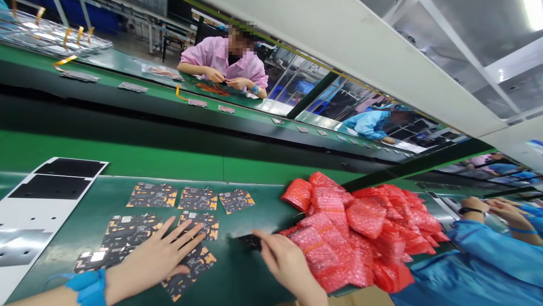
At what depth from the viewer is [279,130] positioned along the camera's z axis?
98.2cm

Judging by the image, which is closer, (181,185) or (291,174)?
(181,185)

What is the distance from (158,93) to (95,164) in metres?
0.511

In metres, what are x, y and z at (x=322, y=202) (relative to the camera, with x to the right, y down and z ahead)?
(0.148, 0.193, 0.478)

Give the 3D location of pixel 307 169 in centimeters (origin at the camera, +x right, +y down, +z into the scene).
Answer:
(16.4, 10.6, 75.2)

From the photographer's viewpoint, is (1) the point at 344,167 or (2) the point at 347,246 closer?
(2) the point at 347,246

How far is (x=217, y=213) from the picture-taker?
371 mm

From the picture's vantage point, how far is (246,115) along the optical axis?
0.852 meters

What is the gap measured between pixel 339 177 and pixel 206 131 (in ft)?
2.218

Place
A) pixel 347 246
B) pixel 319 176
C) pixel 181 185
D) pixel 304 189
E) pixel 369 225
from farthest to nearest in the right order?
pixel 319 176 > pixel 304 189 > pixel 369 225 > pixel 347 246 > pixel 181 185

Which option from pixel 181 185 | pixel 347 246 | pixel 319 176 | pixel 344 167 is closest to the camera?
pixel 181 185

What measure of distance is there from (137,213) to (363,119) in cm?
203.9

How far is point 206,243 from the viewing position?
31.3 centimetres

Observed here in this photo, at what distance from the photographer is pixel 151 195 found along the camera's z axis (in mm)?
316

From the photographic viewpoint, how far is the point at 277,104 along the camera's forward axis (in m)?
2.973

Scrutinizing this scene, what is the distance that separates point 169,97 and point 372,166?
133.9 centimetres

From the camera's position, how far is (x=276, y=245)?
27.8 cm

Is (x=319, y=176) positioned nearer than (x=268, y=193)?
No

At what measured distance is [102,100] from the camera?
1.405ft

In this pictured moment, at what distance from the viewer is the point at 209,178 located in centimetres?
43.5

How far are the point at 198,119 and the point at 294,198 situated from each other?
0.552 metres

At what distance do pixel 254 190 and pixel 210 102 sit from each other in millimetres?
650

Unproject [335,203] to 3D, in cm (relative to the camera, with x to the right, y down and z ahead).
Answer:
(18.6, 19.8, 49.0)
